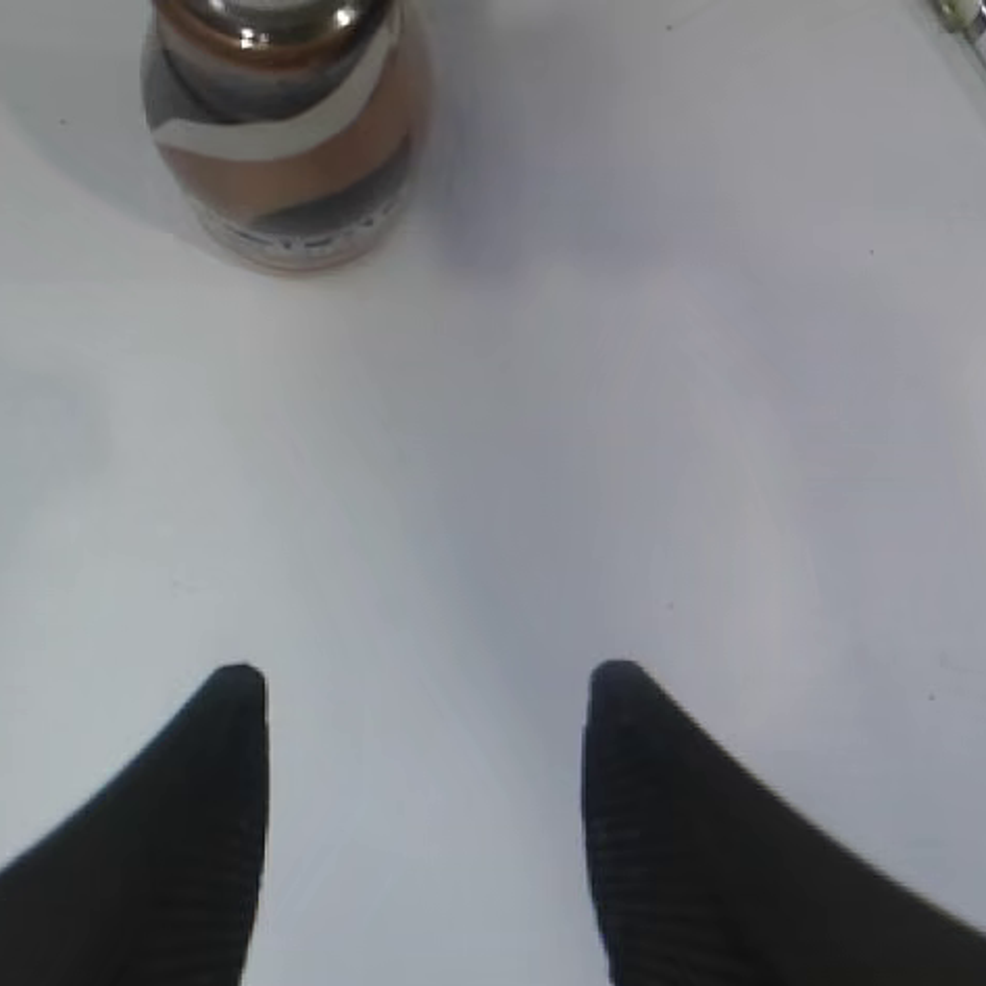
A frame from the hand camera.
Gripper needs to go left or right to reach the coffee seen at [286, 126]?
Left.

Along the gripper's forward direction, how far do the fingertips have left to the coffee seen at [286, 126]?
Approx. 0.084 metres.

